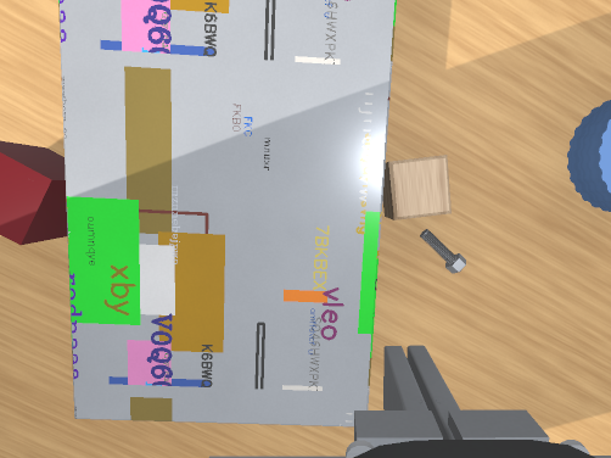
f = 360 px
1. Tell me the distance between the camera and the block at 416,188. Report lengths in centimeters.
13.9 centimetres
2. depth from camera for the point at 237,71
Report lengths in centimeters.
12.1 centimetres
3. If you measured straight from the bolt at 444,252 to the box at 224,176 with a ruler, what would you get, in centimeters?
10.0 centimetres
4. what is distance between the block at 416,188 and the point at 368,250
Report lengths in centimeters.
3.4 centimetres
5. Distance of the point at 470,87 relative to the point at 603,307, in centimeters?
12.3 centimetres
6. What is the depth value of the bolt at 444,252, in centimeters?
15.8 centimetres
7. From where this photo was taken, how far away is the box at 224,176, in centimeters?
12.5 centimetres
